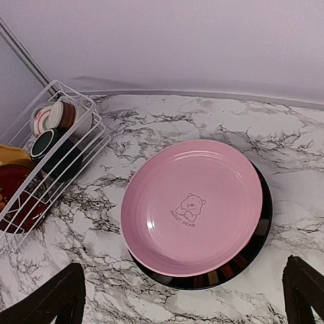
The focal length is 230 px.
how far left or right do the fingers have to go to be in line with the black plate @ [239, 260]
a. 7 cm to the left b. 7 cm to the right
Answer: b
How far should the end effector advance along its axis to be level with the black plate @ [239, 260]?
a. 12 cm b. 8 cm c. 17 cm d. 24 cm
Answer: a
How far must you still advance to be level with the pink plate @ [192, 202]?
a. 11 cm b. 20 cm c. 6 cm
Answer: b
